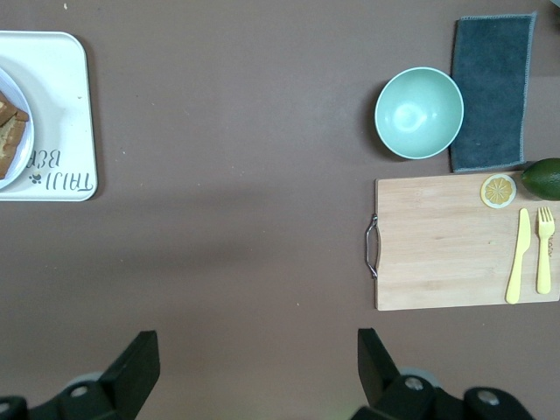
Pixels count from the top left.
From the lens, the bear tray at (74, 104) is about 0.547 m away.
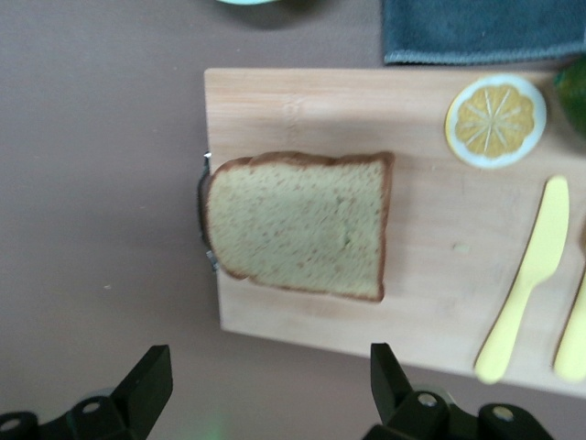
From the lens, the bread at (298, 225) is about 0.271 m away.
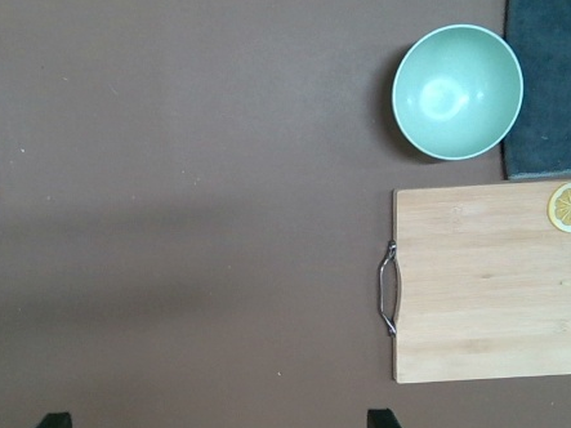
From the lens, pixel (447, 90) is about 0.559 m away.
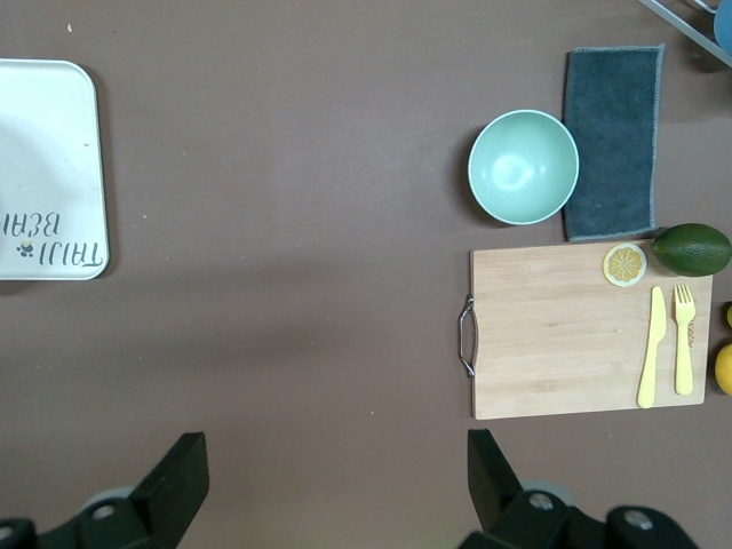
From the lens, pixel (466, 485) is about 0.634 m away.
